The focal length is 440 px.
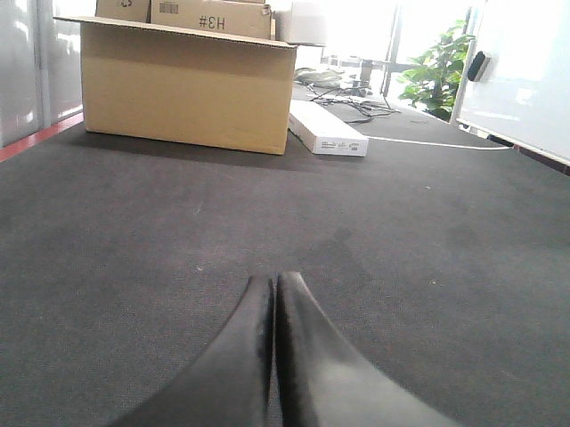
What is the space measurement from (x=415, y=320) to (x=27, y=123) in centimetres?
88.8

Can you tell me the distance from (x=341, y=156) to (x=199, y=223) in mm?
553

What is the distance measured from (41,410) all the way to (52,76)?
0.939 m

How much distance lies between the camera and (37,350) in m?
0.341

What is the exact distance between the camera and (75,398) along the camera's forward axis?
30.3 cm

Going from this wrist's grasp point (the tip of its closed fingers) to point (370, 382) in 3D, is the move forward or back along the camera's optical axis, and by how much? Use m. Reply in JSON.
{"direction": "back", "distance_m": 0.051}

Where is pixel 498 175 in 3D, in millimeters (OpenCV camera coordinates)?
(530, -46, 1061)

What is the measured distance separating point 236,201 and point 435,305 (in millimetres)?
338

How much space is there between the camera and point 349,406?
6.2 cm

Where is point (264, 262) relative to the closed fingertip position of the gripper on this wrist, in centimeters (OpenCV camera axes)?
(-1.5, 5.0, 39.3)

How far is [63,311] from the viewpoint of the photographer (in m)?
0.387

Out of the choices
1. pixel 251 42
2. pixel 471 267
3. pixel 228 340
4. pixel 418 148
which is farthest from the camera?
pixel 418 148

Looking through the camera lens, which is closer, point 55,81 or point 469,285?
point 469,285

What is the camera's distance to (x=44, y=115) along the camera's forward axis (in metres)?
1.022

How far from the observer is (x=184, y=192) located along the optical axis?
703 millimetres

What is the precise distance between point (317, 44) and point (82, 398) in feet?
2.401

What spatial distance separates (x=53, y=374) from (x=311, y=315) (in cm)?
30.1

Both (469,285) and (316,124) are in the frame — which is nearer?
(469,285)

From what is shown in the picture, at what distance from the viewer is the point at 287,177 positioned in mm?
845

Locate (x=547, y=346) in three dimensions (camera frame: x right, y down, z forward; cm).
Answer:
(25.9, 14.5, 42.5)

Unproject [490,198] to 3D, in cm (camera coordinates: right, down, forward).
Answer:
(42.1, 0.8, 87.4)

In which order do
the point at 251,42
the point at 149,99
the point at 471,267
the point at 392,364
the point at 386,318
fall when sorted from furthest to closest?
the point at 149,99 → the point at 251,42 → the point at 471,267 → the point at 386,318 → the point at 392,364

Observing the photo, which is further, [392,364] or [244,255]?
[244,255]

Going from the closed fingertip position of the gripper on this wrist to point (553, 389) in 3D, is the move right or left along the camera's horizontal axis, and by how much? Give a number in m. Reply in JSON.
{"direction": "right", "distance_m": 0.230}

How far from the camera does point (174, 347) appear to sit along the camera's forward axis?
14.21 inches

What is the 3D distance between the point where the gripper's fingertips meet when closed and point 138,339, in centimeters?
28.5

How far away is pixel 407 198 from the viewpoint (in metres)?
0.812
